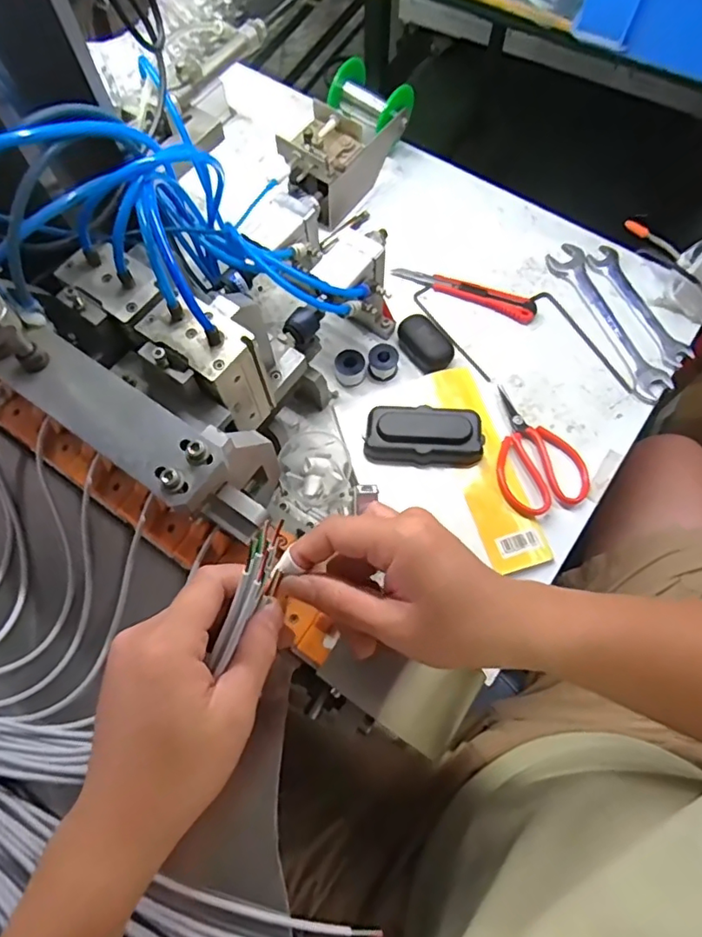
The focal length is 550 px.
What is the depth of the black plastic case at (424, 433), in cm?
51.3
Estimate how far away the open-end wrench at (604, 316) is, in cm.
57.0
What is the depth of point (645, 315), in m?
0.569
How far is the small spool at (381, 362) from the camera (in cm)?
54.7
